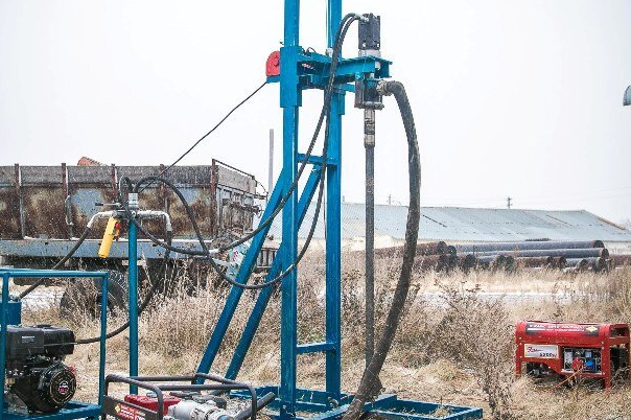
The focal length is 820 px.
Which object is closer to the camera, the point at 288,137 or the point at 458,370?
the point at 288,137

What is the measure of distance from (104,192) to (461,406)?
24.6 ft

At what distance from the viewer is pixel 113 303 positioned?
36.6ft

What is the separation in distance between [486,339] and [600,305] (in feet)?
16.8

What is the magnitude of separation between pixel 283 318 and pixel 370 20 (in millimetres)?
2298

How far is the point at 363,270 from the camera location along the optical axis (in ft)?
51.9

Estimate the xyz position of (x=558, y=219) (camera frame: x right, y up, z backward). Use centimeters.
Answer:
(1642, -67, -5566)

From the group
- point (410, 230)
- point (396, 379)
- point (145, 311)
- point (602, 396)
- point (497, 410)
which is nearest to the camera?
point (410, 230)

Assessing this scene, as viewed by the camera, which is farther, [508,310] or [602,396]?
[508,310]

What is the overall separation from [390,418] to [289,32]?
3.08 meters

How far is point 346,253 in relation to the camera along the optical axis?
2594 centimetres

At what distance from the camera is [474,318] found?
9.42m

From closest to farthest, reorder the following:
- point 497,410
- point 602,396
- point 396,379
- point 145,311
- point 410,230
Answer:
point 410,230 → point 497,410 → point 602,396 → point 396,379 → point 145,311

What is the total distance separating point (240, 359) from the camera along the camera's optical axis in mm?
6291

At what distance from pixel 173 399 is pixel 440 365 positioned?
451cm

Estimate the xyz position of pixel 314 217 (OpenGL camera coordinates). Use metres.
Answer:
(0.00, -0.06, -6.12)

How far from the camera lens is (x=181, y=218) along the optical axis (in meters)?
12.2

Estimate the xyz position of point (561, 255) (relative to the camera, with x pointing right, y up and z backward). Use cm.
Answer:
(845, -156, -2829)

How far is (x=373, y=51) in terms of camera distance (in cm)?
594

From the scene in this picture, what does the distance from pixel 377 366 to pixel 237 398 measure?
2.05 meters

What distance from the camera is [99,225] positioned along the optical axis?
40.4 ft

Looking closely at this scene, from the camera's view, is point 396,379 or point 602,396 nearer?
point 602,396

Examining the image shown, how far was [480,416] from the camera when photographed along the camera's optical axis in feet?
21.3
